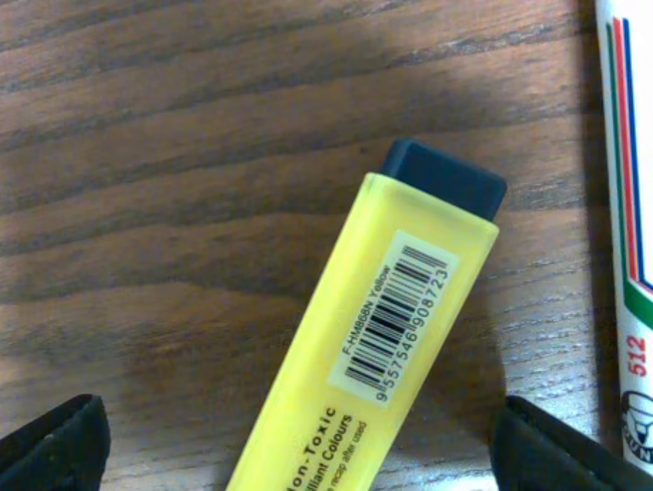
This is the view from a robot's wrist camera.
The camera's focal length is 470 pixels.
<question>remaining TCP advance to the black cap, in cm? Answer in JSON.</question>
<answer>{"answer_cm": 0.7}</answer>
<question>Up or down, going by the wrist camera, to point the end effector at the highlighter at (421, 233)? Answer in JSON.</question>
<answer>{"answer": "up"}</answer>
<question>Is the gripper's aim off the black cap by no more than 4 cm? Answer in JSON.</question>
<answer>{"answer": false}</answer>
